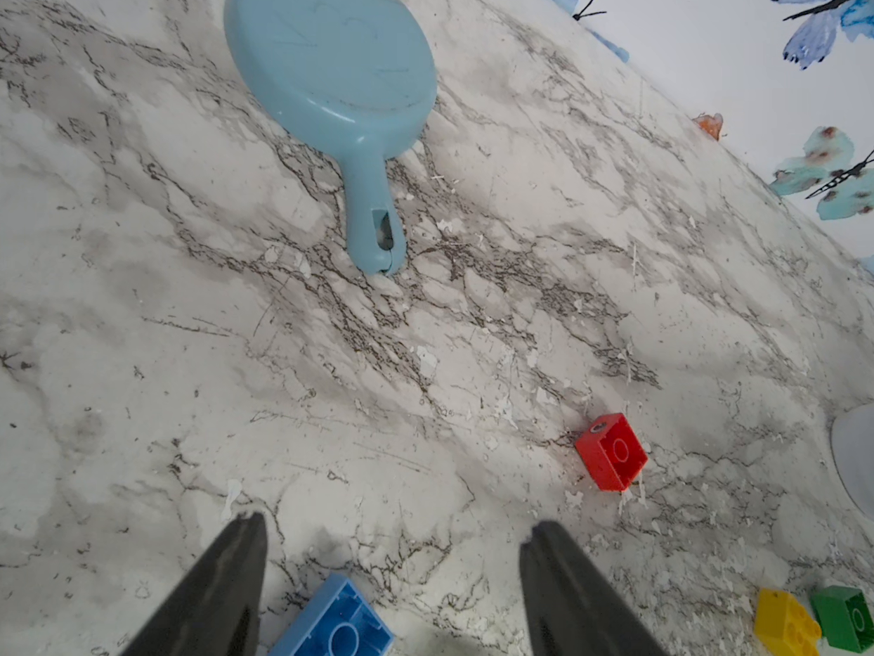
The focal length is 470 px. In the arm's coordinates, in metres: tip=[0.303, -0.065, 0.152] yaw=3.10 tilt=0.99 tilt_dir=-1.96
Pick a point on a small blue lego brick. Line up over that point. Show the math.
Small blue lego brick: at (334, 644)
Going straight down, the gripper lands at: (243, 519)
Error right in the image: about 0.040 m
Error up in the image: about -0.043 m
Image right, in the arm's axes = (cos(yaw), sin(yaw)) = (cos(3.10), sin(3.10)) = (-0.999, 0.042)
Image up, in the arm's axes = (-sin(yaw), cos(yaw)) = (-0.042, -0.999)
Move = error right * image right + error up * image up = 0.040 * (-0.999, 0.042) + (-0.043) * (-0.042, -0.999) = (-0.038, 0.045) m
Target = tip + move = (0.303, -0.065) + (-0.038, 0.045) = (0.265, -0.020) m
Length of the move = sqrt((-0.038)^2 + 0.045^2) = 0.059 m
Lined up already (within 0.02 m)? 0.059 >= 0.02, so no
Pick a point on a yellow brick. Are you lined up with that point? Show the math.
Yellow brick: at (788, 633)
Going straight down, the gripper lands at: (243, 519)
Error right in the image: about 0.352 m
Error up in the image: about -0.066 m
Image right, in the arm's axes = (cos(yaw), sin(yaw)) = (cos(3.10), sin(3.10)) = (-0.999, 0.042)
Image up, in the arm's axes = (-sin(yaw), cos(yaw)) = (-0.042, -0.999)
Move = error right * image right + error up * image up = 0.352 * (-0.999, 0.042) + (-0.066) * (-0.042, -0.999) = (-0.349, 0.081) m
Target = tip + move = (0.303, -0.065) + (-0.349, 0.081) = (-0.046, 0.016) m
Length of the move = sqrt((-0.349)^2 + 0.081^2) = 0.358 m
Lined up (within 0.02 m)? 0.358 >= 0.02, so no
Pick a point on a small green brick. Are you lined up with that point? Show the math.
Small green brick: at (840, 603)
Going straight down, the gripper lands at: (243, 519)
Error right in the image: about 0.424 m
Error up in the image: about -0.055 m
Image right, in the arm's axes = (cos(yaw), sin(yaw)) = (cos(3.10), sin(3.10)) = (-0.999, 0.042)
Image up, in the arm's axes = (-sin(yaw), cos(yaw)) = (-0.042, -0.999)
Move = error right * image right + error up * image up = 0.424 * (-0.999, 0.042) + (-0.055) * (-0.042, -0.999) = (-0.421, 0.073) m
Target = tip + move = (0.303, -0.065) + (-0.421, 0.073) = (-0.118, 0.008) m
Length of the move = sqrt((-0.421)^2 + 0.073^2) = 0.427 m
Lined up (within 0.02 m)? 0.427 >= 0.02, so no
